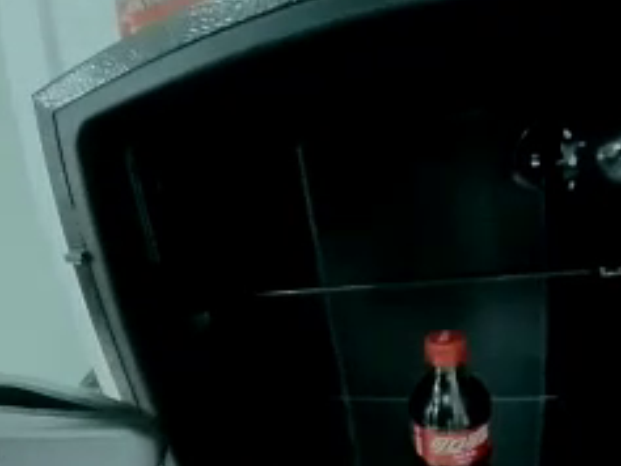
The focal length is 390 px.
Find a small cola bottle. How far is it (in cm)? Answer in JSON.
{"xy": [449, 414], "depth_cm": 27.2}
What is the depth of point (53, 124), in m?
0.207
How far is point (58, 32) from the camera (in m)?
0.520
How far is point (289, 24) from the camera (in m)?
0.150
